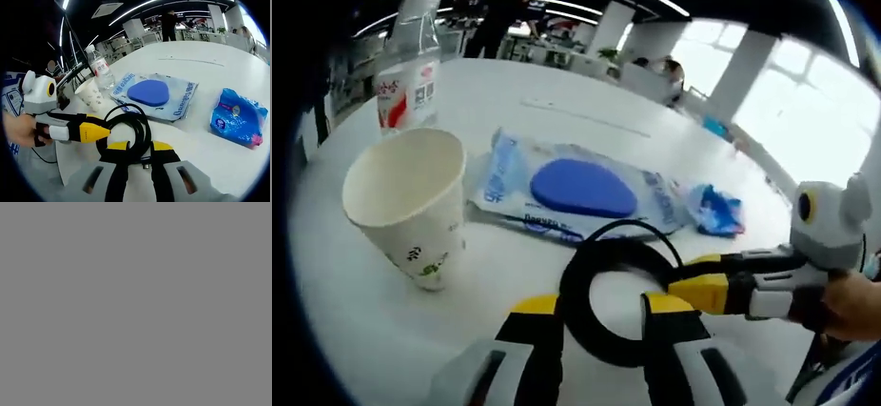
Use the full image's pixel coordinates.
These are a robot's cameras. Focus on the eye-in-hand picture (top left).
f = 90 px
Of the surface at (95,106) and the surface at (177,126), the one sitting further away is the surface at (95,106).
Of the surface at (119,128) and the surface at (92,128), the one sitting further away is the surface at (119,128).
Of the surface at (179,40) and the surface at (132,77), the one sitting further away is the surface at (179,40).
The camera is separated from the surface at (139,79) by 25.3 centimetres.
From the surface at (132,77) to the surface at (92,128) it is 20.1 centimetres.
